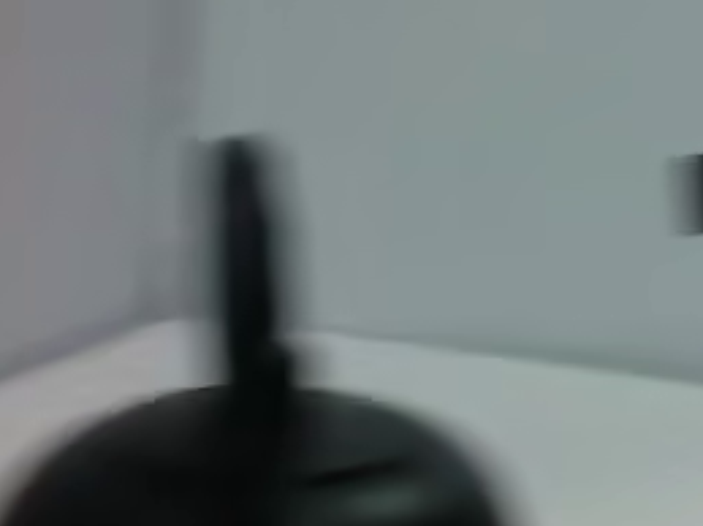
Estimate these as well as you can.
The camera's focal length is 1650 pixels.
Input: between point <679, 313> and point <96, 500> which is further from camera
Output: Point <679, 313>
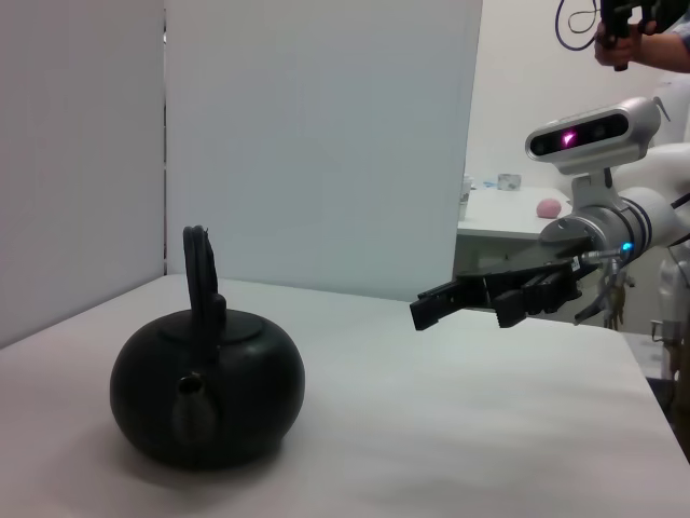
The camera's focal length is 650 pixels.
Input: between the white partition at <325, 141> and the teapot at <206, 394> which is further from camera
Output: The white partition
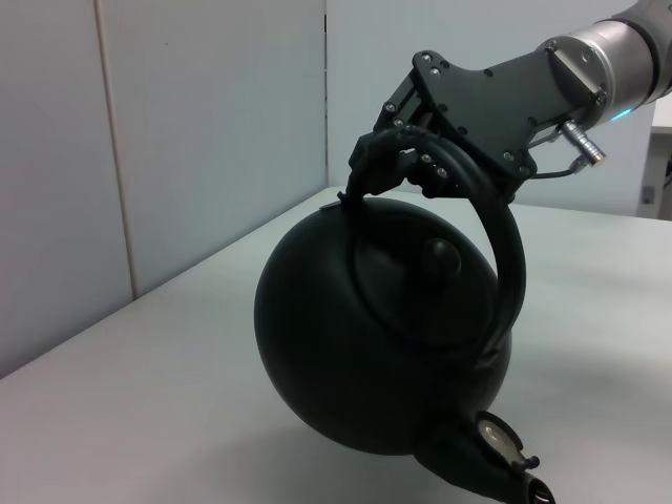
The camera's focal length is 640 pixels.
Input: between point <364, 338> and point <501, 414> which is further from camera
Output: Point <501, 414>
